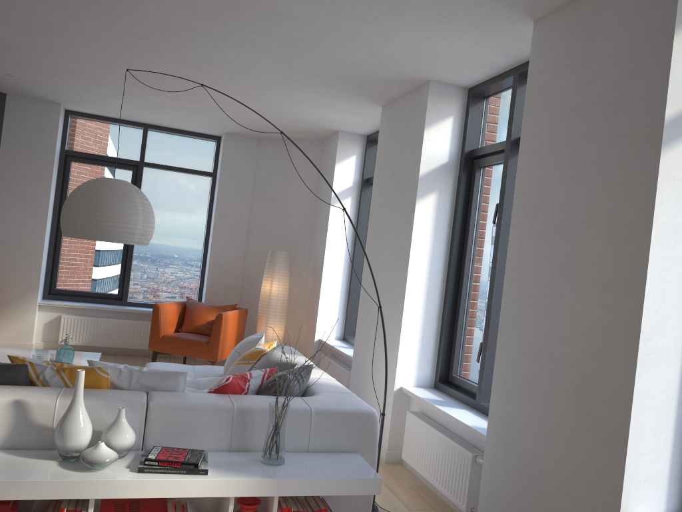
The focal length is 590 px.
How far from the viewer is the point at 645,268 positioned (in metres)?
2.42

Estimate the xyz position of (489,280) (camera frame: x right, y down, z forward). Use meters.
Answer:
(1.04, 0.17, 4.11)

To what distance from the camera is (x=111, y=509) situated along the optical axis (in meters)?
2.66

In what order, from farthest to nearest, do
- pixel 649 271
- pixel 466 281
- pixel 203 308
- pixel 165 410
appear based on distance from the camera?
pixel 203 308 > pixel 466 281 > pixel 165 410 > pixel 649 271

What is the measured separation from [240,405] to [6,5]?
10.7 ft

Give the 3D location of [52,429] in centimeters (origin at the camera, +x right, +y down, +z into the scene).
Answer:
(-133, 80, 273)

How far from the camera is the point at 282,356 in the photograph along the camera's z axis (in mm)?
4113

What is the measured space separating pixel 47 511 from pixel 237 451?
34.4 inches

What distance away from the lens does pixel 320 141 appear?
7.43 m

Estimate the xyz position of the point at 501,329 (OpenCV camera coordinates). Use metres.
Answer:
(0.90, 0.41, 3.33)

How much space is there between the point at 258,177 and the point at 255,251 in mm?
980

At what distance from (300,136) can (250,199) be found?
112 centimetres

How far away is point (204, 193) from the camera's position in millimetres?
8107

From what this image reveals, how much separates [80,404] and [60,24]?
3.05m

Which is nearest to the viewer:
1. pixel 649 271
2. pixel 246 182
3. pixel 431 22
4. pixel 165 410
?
pixel 649 271

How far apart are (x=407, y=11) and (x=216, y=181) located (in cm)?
506

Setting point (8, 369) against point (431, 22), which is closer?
point (8, 369)

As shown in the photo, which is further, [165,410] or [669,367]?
[165,410]

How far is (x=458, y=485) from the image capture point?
364 cm

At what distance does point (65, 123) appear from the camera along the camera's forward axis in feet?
24.4

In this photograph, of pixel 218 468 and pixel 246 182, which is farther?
pixel 246 182

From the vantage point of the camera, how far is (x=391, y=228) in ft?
16.4

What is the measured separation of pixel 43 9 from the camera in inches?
160
